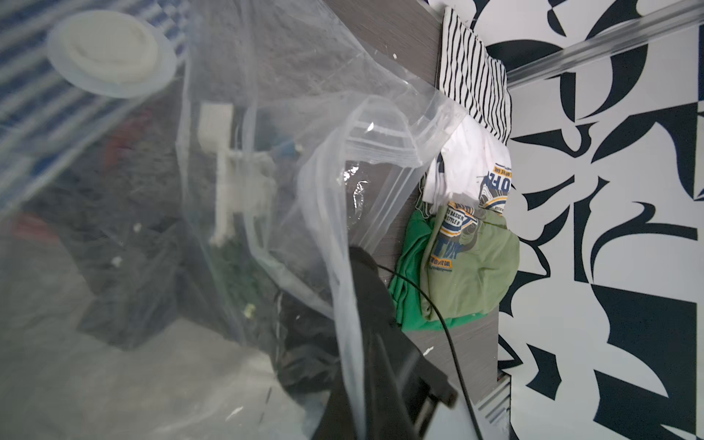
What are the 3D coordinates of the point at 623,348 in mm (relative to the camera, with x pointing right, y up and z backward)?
(541, -249, -490)

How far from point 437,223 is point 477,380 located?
16.00 inches

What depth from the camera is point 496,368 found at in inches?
23.95

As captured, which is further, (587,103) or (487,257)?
(587,103)

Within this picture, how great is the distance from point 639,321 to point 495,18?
624mm

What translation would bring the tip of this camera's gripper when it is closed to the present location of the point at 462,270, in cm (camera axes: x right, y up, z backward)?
(19.0, -3.9, -33.3)

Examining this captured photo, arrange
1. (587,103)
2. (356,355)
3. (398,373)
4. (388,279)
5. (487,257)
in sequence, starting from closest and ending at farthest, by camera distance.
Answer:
1. (356,355)
2. (398,373)
3. (388,279)
4. (487,257)
5. (587,103)

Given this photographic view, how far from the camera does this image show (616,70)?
0.515 meters

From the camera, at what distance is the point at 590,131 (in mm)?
544

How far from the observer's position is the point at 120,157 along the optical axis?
7.32 inches

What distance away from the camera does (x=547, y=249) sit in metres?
0.597

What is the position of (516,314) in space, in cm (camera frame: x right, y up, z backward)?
(42.5, -24.2, -64.1)

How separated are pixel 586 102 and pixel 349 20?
57.4cm

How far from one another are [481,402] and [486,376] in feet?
0.171

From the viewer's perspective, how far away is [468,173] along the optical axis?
444 millimetres

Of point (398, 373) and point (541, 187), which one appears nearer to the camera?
point (398, 373)

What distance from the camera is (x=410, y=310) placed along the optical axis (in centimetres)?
36.0

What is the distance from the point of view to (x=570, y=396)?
0.552 metres

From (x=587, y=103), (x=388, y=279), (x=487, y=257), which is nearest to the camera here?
(x=388, y=279)

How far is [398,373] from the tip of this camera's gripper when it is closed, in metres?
0.082

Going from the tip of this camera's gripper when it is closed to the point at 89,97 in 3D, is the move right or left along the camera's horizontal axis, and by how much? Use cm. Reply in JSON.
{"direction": "left", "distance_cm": 18.9}

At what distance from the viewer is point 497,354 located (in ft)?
2.204

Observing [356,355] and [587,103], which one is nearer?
[356,355]

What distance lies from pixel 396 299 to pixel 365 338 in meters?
0.289

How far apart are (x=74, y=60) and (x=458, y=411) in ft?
1.105

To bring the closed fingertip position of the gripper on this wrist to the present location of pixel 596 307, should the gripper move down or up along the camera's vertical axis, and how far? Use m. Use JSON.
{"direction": "down", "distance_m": 0.133}

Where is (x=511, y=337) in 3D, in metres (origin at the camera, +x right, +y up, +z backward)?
(0.417, -0.301, -0.646)
